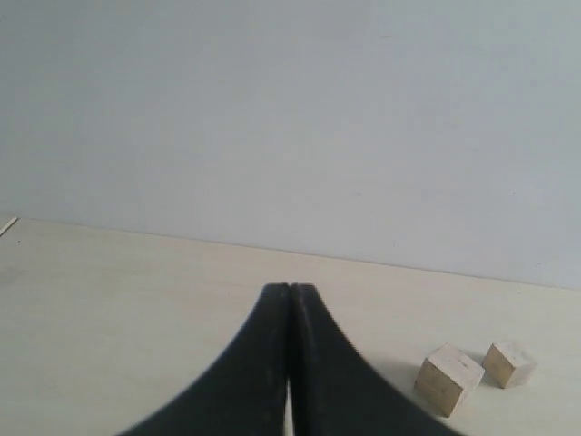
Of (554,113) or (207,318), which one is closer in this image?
(207,318)

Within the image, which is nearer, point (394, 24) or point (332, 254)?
point (394, 24)

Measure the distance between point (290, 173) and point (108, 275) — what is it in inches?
11.61

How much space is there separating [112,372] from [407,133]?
0.481 meters

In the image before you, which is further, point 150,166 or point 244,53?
point 150,166

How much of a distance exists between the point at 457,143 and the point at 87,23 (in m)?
0.521

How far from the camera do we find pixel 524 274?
0.760 m

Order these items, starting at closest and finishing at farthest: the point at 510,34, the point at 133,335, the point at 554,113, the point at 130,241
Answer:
the point at 133,335 → the point at 510,34 → the point at 554,113 → the point at 130,241

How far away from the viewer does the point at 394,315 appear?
2.105 feet

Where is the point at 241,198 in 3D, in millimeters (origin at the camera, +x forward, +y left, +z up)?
(690, 74, -1)

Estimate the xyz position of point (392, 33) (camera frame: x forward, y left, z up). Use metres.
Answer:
(0.573, -0.132, 0.210)

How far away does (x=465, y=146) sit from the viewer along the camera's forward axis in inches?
25.49

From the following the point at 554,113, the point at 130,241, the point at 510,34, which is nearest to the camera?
the point at 510,34

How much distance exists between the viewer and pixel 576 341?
654 millimetres

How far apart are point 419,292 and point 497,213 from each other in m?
0.173

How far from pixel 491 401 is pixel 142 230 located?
544 mm

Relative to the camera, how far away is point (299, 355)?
0.291ft

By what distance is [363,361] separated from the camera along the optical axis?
0.264ft

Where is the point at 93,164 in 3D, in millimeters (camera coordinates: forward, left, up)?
(664, 288, 49)

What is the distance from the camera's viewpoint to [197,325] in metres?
0.566

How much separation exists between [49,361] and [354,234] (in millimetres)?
449

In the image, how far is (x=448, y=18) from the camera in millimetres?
564

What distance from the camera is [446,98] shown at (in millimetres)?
614
